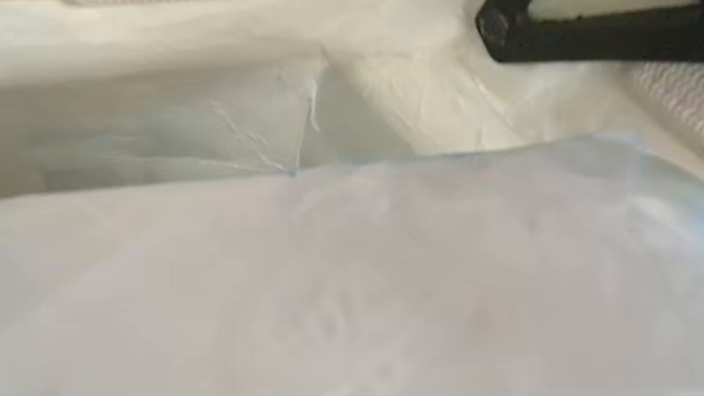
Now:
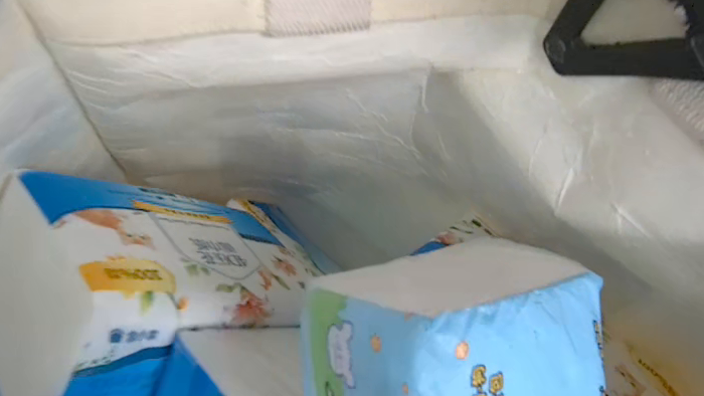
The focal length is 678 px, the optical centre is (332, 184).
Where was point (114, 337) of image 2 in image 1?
moved
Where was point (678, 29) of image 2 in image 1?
out of view
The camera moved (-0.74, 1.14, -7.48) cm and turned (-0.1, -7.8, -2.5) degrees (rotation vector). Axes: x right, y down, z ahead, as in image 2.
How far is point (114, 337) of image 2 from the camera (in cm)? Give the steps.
In image 1: it moved, so can't triangulate
Depth by eye ≈ 22.8 cm
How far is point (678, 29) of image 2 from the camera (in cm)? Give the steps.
In image 1: out of view, so can't triangulate
Depth by eye ≈ 23.0 cm
